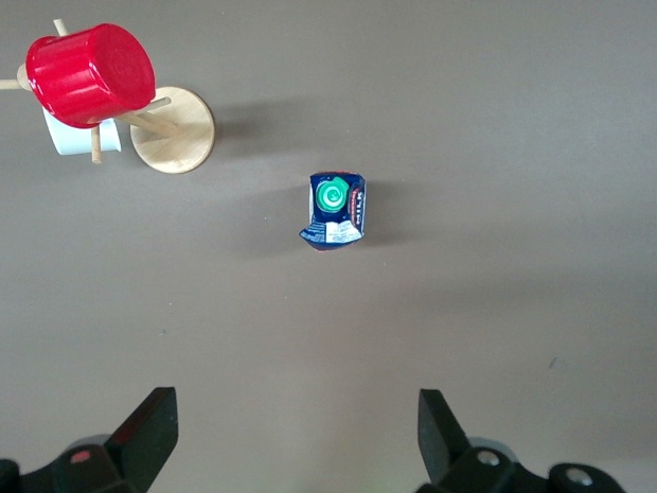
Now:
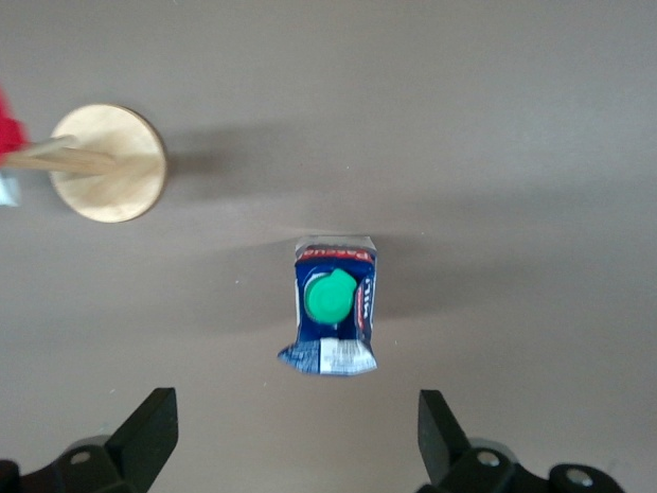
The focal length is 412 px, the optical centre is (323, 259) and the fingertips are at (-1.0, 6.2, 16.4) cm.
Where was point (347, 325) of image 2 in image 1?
[343, 212]
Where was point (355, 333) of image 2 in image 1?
[348, 217]
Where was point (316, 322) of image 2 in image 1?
[323, 211]
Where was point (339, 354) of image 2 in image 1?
[338, 232]
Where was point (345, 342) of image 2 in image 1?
[342, 224]
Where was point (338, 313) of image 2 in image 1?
[337, 205]
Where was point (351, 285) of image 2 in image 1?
[345, 187]
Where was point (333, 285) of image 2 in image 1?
[334, 187]
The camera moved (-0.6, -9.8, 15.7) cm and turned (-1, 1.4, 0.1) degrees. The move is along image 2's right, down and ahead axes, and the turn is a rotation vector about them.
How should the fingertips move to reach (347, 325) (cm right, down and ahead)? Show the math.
Same point in image 1: (343, 212)
Lens distortion: small
With the camera's turn undone = (343, 212) rotated by (1, -1.4, -0.1) degrees = (333, 205)
Shift in y = 205 - 325 = -120 px
Pixels from centre = 205 - 259 = -54 px
Depth = (focal length * move down - pixels from centre * move ahead) / shift = (412 * (-9.8) - (-54) * 15.7) / (-120) = (-4037.6 - (-847.8)) / (-120) = -3189.8 / (-120) = 26.6 cm
Right of the camera = (x - centre x) * depth / focal length = (347 - 323) * 26.6 / 412 = 1.5 cm
Down from the camera = (y - centre y) * depth / focal length = (325 - 259) * 26.6 / 412 = 4.3 cm
Offset = (right, down, depth) - fingertips = (1.5, 4.3, 26.6) - (-1.0, 6.2, 16.4) = (2.5, -1.9, 10.2) cm
Between the fingers? no
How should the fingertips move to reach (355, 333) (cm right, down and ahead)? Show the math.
Same point in image 1: (348, 217)
Lens distortion: small
With the camera's turn undone = (348, 217) rotated by (1, -1.4, -0.1) degrees = (338, 210)
Shift in y = 210 - 333 = -123 px
Pixels from centre = 210 - 259 = -49 px
Depth = (focal length * move down - pixels from centre * move ahead) / shift = (412 * (-9.8) - (-49) * 15.7) / (-123) = (-4037.6 - (-769.3)) / (-123) = -3268.3 / (-123) = 26.6 cm
Right of the camera = (x - centre x) * depth / focal length = (355 - 323) * 26.6 / 412 = 2.1 cm
Down from the camera = (y - centre y) * depth / focal length = (333 - 259) * 26.6 / 412 = 4.8 cm
Offset = (right, down, depth) - fingertips = (2.1, 4.8, 26.6) - (-1.0, 6.2, 16.4) = (3.1, -1.4, 10.2) cm
Between the fingers? no
